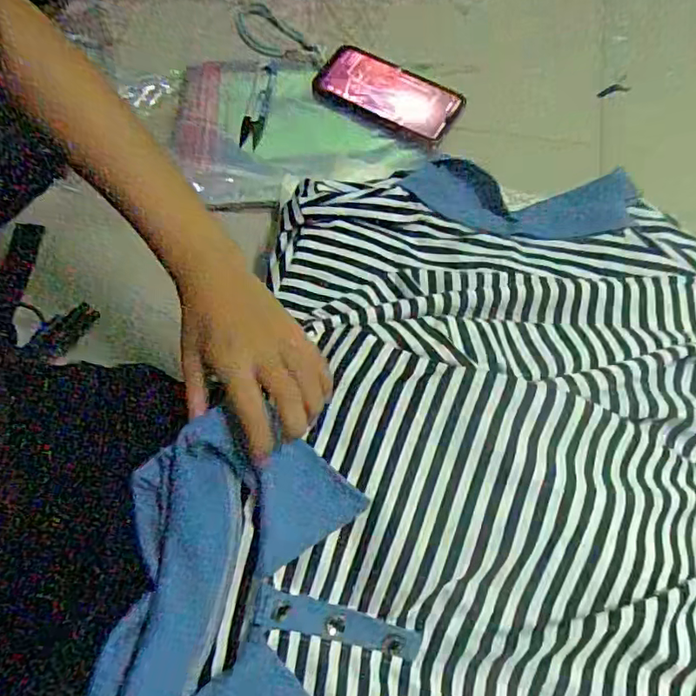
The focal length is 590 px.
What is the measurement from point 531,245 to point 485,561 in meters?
0.281

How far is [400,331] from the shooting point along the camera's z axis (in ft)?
1.386

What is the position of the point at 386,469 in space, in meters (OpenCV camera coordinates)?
(0.025, 0.078, 0.378)

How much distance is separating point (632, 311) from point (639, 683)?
256mm

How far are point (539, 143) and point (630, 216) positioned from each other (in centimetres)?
70.7

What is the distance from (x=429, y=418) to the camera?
386 mm

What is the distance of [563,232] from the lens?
52.2 centimetres

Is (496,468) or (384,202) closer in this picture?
(496,468)

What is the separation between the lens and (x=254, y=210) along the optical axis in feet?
2.040

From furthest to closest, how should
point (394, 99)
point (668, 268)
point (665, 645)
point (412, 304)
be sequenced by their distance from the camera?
1. point (394, 99)
2. point (668, 268)
3. point (412, 304)
4. point (665, 645)

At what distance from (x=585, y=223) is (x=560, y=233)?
0.023m

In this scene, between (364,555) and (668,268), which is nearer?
(364,555)

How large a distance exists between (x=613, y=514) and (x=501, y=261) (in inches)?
9.18

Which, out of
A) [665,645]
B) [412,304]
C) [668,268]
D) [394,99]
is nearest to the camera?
[665,645]

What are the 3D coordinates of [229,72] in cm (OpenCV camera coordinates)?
(-13.7, -31.7, 67.7)

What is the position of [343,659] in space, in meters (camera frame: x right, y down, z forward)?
(-0.003, 0.191, 0.361)

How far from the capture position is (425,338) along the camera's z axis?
1.362 feet

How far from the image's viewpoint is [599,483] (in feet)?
1.230

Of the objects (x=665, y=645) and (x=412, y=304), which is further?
(x=412, y=304)

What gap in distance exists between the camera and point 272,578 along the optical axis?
0.359 m

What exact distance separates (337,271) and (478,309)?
5.12 inches

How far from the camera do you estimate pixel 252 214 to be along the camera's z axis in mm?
620

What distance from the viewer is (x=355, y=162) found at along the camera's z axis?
613 millimetres
